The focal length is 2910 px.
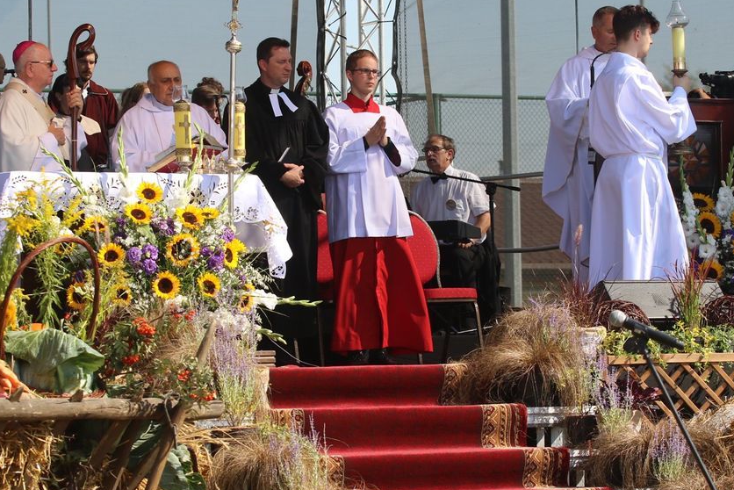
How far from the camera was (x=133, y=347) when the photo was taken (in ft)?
41.9

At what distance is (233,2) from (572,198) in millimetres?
5587

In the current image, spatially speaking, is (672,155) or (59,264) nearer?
(59,264)

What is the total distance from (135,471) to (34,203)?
12.2ft

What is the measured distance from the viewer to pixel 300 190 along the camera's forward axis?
18.9 metres

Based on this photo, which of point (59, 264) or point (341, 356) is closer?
point (59, 264)

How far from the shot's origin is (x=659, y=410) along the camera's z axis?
16.1m

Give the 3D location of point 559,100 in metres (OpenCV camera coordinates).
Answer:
(1.38, -1.04, 20.91)

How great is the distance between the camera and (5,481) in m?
10.3

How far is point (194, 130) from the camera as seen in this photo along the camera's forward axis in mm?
18619

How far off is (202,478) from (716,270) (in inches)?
313

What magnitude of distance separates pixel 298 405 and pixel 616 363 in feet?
6.04

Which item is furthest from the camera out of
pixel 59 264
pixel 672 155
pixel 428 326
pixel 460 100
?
pixel 460 100

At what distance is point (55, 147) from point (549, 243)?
15398 millimetres

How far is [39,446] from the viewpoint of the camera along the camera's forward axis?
407 inches

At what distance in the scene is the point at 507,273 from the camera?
942 inches

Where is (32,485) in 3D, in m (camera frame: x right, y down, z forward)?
(-1.19, 0.85, 10.34)

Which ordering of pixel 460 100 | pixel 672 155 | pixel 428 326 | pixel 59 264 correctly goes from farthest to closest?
pixel 460 100 → pixel 672 155 → pixel 428 326 → pixel 59 264

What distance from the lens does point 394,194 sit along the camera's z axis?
18795 mm

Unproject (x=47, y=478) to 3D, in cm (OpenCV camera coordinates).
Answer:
(-118, 86, 1073)

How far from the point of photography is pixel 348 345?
1813 cm

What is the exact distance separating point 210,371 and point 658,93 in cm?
896

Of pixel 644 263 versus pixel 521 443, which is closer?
pixel 521 443
